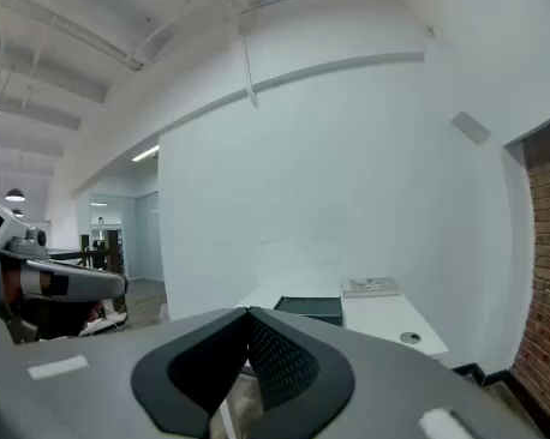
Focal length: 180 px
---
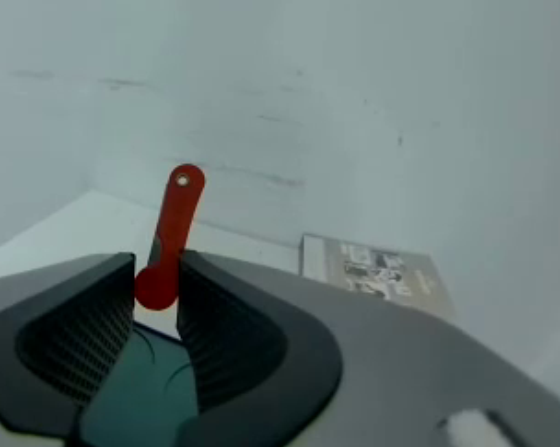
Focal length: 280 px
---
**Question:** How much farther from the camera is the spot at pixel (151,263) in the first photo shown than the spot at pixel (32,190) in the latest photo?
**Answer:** 3.06 m.

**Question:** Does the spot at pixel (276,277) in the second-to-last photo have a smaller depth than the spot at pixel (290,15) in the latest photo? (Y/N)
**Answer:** N.

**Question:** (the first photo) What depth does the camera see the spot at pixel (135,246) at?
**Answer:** 3.75 m.

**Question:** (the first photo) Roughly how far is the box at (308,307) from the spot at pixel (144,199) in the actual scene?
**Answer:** 4.64 m.

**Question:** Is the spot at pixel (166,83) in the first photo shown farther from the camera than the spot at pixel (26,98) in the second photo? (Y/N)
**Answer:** Y.

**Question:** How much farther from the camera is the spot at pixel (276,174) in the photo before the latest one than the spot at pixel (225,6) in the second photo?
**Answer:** 0.69 m.

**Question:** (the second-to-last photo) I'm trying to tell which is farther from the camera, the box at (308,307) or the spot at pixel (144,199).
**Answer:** The spot at pixel (144,199).

